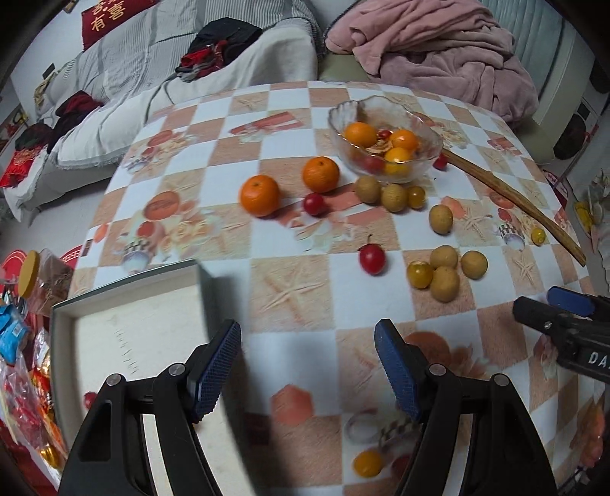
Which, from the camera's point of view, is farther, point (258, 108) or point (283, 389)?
point (258, 108)

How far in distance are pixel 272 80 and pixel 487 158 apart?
619 millimetres

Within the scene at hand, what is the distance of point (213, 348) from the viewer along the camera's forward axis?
0.09 m

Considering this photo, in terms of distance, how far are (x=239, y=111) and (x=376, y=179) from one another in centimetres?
25.4

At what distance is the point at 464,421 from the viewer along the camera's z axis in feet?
0.41

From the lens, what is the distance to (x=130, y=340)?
15.8 centimetres

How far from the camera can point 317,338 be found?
0.545 feet

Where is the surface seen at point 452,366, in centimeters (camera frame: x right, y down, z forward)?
(11.7, 8.5, 14.9)

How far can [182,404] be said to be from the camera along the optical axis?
0.06 meters

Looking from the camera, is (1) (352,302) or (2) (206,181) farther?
(2) (206,181)

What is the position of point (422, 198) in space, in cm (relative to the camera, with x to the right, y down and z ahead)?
(11.2, -6.0, 20.3)

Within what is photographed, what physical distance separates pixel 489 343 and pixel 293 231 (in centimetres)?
20.8

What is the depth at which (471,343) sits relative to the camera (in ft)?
0.51

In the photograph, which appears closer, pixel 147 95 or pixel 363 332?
pixel 363 332

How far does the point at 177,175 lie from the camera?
24.9 centimetres

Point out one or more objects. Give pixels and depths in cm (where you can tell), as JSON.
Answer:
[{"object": "long wooden stick", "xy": [515, 198]}, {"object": "glass bowl", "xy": [385, 134]}, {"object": "pink blanket", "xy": [439, 50]}, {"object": "yellow tomato", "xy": [368, 464]}, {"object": "white tray", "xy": [134, 324], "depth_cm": 16.5}]

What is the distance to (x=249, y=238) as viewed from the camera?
0.20 m

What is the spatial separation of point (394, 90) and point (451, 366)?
1.437ft
